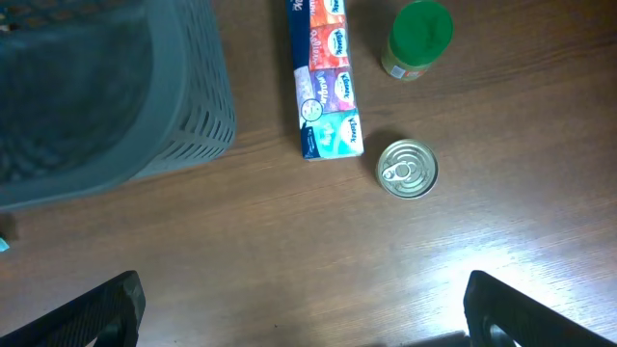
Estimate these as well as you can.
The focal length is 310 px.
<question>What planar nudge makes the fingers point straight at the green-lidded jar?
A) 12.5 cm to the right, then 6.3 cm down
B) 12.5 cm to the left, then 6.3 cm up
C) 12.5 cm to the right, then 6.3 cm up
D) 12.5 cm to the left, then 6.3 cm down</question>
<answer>C</answer>
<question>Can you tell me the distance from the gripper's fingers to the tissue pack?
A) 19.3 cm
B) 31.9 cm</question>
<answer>B</answer>
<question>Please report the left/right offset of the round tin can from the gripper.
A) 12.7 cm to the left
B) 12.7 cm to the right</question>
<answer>B</answer>
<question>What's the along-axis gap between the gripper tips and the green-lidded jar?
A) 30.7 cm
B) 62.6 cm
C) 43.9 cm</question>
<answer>A</answer>
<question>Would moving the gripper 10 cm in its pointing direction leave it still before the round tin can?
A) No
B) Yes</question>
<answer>B</answer>
